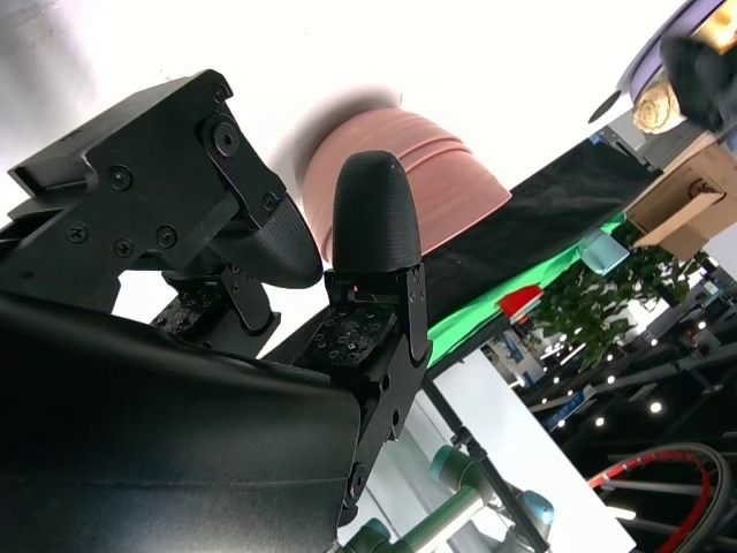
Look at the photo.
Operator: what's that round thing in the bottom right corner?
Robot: It looks like a wheel or hoop with a red and black rim.
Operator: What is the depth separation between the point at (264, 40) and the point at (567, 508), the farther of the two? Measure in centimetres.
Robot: The depth gap between the point at (264, 40) and the farther point at (567, 508) is 162.1 centimeters.
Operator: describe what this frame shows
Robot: A black gripper is at a pink bowl over a white surface, with a cardboard box, greenery, a pale green robot arm and a dark ceiling with lights in the tilted background.
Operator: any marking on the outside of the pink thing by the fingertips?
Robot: Yes, a raised ridge line runs around it near the rim.
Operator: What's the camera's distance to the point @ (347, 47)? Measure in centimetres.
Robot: The point @ (347, 47) appears at a camera distance of 25.4 centimeters.
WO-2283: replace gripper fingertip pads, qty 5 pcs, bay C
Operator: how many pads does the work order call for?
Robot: 5 pcs
